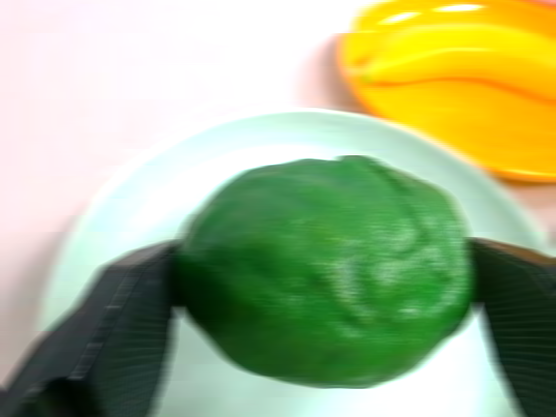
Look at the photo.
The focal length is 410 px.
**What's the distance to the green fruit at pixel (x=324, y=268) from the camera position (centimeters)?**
Close to 7.5cm.

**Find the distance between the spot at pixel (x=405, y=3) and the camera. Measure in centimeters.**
About 29.7cm from the camera.

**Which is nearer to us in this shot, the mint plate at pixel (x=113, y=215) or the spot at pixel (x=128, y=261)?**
The spot at pixel (x=128, y=261), it seems.

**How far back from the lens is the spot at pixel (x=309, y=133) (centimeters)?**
21.5cm from the camera.

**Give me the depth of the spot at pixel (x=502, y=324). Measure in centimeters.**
That's 8.3cm.

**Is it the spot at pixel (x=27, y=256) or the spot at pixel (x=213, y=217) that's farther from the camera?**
Looks like the spot at pixel (x=27, y=256).

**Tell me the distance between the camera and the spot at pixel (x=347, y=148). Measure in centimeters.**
Close to 21.2cm.

